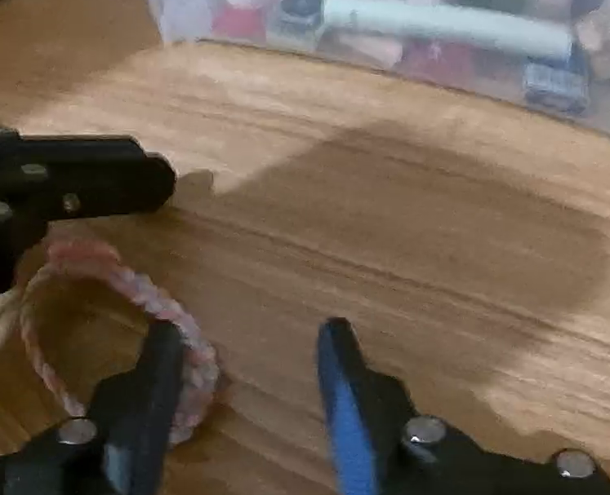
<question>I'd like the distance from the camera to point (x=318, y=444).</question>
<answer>118mm</answer>
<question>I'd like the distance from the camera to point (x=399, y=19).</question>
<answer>178mm</answer>
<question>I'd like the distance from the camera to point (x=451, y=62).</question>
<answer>183mm</answer>
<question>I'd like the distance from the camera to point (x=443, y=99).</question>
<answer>191mm</answer>
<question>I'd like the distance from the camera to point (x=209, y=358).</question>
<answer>132mm</answer>
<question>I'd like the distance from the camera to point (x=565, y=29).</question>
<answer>146mm</answer>
